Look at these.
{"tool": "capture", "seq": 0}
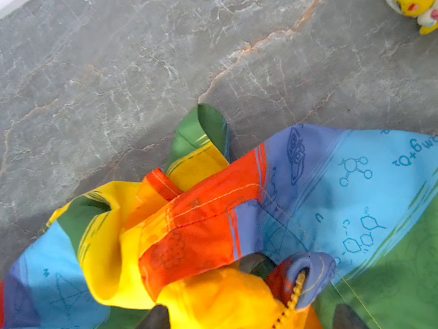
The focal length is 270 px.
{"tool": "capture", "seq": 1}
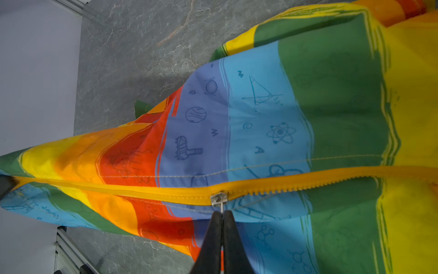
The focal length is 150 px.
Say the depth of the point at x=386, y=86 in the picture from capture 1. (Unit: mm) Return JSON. {"value_mm": 109}
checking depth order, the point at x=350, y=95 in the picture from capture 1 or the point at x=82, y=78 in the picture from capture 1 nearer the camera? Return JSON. {"value": "point at x=350, y=95 in the picture from capture 1"}
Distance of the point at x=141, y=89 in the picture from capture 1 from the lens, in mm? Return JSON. {"value_mm": 331}
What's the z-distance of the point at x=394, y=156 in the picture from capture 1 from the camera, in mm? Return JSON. {"value_mm": 106}
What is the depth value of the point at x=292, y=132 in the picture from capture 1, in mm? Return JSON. {"value_mm": 114}
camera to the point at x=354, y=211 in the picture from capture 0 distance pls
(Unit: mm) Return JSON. {"value_mm": 151}
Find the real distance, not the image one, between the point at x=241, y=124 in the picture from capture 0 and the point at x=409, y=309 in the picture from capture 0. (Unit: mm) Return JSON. {"value_mm": 157}
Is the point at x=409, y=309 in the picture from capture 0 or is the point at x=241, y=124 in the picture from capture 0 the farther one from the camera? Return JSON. {"value": "point at x=241, y=124 in the picture from capture 0"}
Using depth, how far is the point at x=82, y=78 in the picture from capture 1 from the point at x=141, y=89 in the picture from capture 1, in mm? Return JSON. {"value_mm": 326}
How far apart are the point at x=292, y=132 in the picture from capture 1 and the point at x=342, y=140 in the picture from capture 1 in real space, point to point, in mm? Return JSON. {"value_mm": 34}
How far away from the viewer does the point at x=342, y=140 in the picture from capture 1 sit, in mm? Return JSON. {"value_mm": 109}
